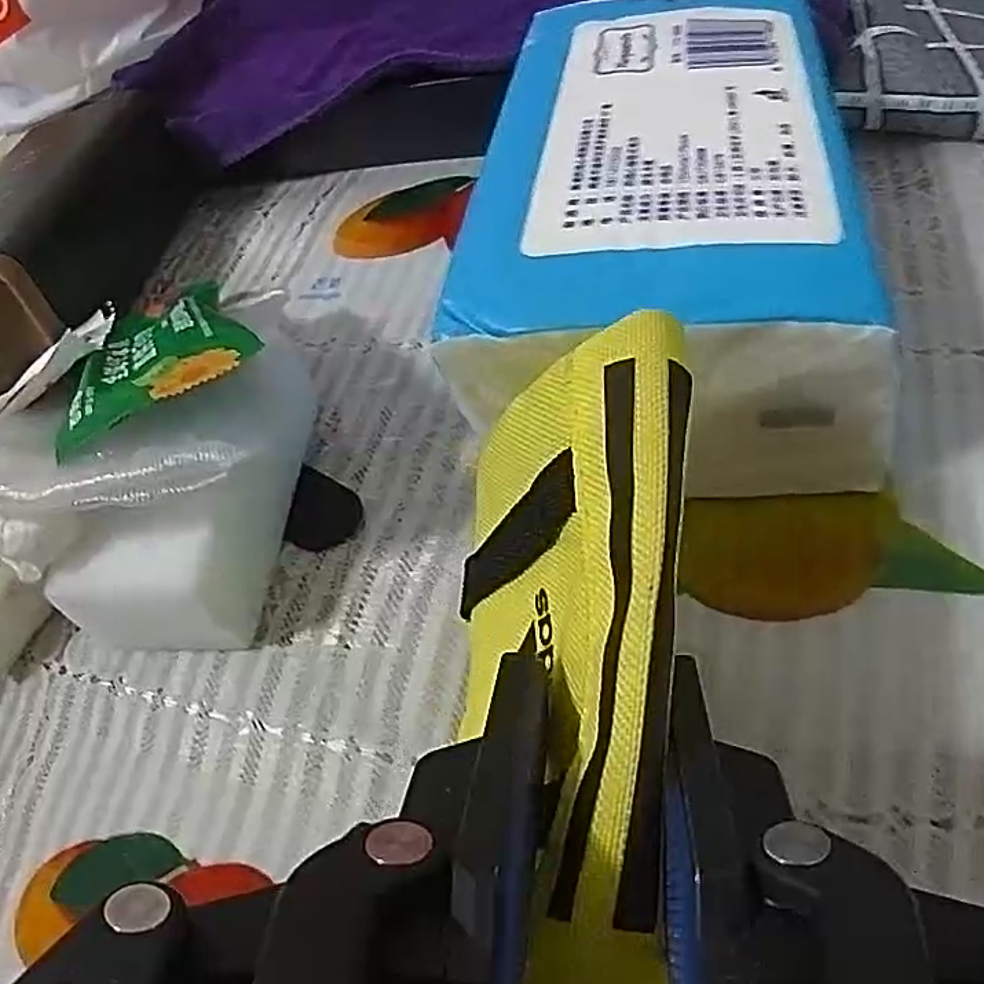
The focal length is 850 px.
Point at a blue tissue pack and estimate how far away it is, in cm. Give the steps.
Position in the image: (666, 152)
Edge pixels: (452, 257), (867, 236)
Span in pixels = √((867 - 452)² + (257 - 236)²) = 416 px
True span ≈ 8.4 cm
Distance = focal length · true span / span in pixels = 850 · 8.4 / 416 = 17.2 cm
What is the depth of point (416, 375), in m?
0.236
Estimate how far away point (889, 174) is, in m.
0.256
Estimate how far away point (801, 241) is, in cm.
15.5
